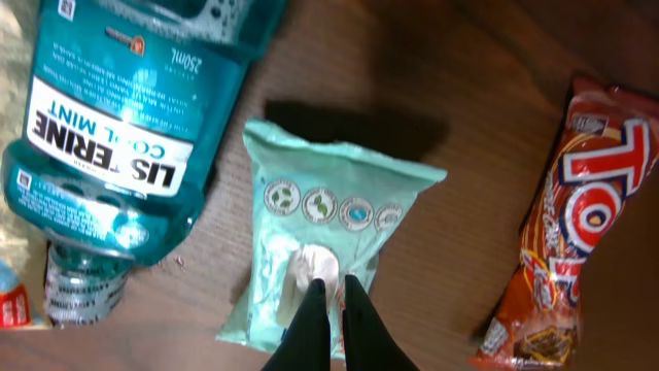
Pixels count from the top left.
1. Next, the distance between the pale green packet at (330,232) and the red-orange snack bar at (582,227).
Approximately 11.1cm
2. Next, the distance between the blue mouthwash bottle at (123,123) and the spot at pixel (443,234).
Approximately 15.4cm
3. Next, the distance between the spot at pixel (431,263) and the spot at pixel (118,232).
Approximately 15.2cm
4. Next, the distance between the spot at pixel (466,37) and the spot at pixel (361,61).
Approximately 4.5cm
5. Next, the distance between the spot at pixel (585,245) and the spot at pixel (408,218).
Approximately 7.7cm
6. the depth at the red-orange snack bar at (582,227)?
Approximately 14.5cm
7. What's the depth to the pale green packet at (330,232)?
Approximately 13.6cm
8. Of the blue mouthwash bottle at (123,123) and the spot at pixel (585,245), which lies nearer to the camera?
The blue mouthwash bottle at (123,123)
